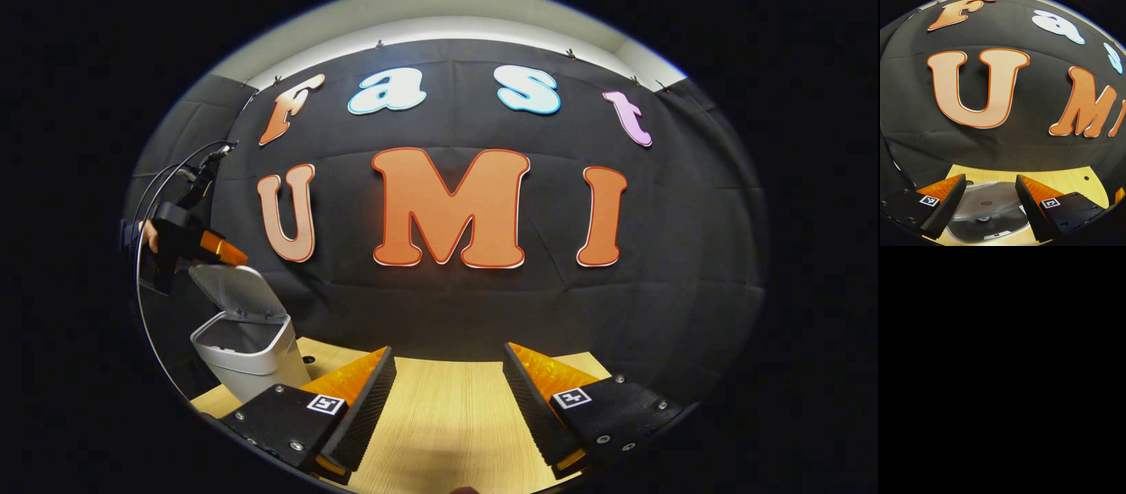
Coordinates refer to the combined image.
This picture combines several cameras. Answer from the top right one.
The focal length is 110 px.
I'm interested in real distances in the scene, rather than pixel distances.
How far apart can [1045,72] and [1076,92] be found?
0.547ft

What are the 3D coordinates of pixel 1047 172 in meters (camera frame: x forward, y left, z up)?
(0.676, -0.333, -0.403)

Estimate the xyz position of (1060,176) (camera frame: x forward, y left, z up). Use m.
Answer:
(0.632, -0.433, -0.437)

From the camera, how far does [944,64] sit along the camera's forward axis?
292mm

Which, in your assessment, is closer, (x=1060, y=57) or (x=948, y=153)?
(x=1060, y=57)

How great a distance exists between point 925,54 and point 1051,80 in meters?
0.502

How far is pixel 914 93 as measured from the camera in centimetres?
35.1

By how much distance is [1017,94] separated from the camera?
38.5 cm

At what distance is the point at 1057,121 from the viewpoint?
17.57 inches

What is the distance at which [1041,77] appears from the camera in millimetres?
349

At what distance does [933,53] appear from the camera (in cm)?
26.9

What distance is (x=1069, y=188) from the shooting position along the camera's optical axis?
1.678ft

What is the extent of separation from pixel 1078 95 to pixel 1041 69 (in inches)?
8.07

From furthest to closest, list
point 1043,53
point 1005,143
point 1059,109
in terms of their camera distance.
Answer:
point 1005,143 > point 1059,109 > point 1043,53

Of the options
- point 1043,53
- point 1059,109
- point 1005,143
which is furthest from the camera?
point 1005,143

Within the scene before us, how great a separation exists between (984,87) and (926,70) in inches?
10.24

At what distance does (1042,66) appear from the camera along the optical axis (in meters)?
0.326

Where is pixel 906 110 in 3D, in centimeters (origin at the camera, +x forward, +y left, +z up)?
(36.5, 45.2, 6.9)

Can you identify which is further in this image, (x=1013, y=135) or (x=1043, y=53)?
(x=1013, y=135)

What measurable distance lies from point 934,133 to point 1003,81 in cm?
42.0

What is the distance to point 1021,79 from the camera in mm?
356

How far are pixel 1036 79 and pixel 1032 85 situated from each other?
33 mm

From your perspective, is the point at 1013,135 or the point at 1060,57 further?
the point at 1013,135
